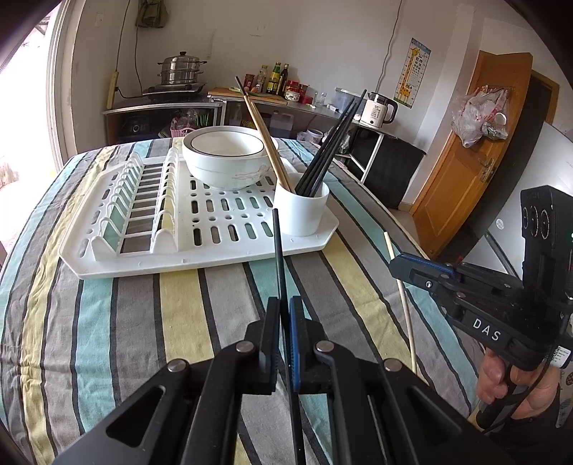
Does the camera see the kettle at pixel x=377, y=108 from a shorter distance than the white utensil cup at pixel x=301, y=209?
no
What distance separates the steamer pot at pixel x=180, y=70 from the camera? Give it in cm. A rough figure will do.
Roughly 85 centimeters from the viewpoint.
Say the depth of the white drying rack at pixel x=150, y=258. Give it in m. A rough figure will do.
Close to 0.21 meters.
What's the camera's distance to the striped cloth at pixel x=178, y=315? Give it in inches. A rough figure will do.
7 inches or so.
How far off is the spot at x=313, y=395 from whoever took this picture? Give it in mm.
161 millimeters, roughly.
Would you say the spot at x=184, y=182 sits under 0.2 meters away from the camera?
no
